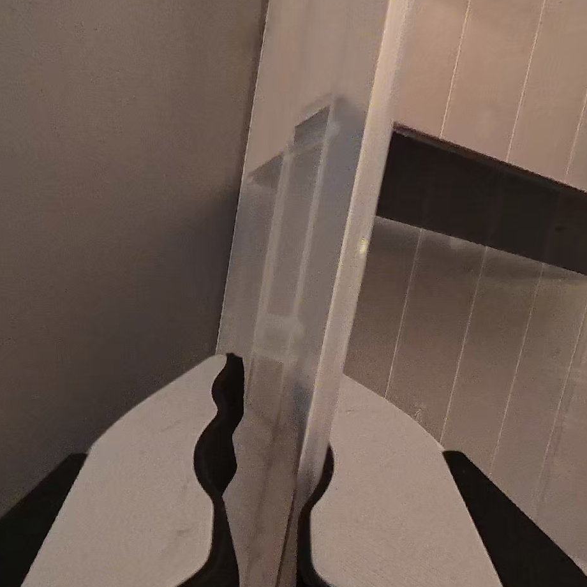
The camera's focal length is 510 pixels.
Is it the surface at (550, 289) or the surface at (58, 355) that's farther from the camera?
The surface at (550, 289).
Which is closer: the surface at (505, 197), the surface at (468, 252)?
The surface at (505, 197).
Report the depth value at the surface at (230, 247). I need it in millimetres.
~181mm.
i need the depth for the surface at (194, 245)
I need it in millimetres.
~177mm.
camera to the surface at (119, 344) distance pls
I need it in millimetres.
~167mm.
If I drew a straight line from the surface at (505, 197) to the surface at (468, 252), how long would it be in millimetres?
~63mm.
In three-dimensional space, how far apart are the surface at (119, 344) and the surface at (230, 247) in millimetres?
~50mm.
